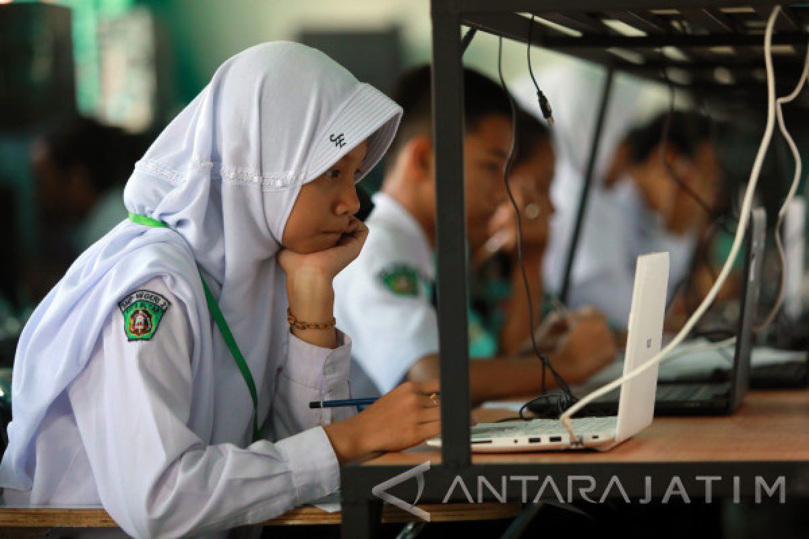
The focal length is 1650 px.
The white power cable at pixel (724, 267) and the white laptop at pixel (630, 392) sit about 0.21 m from each other.
The blue pen at pixel (343, 402) sits deeper in the scene than the white laptop at pixel (630, 392), by 0.25 m.
Along the camera's viewing axis, the black cable at pixel (520, 243) is 1.97 m out.
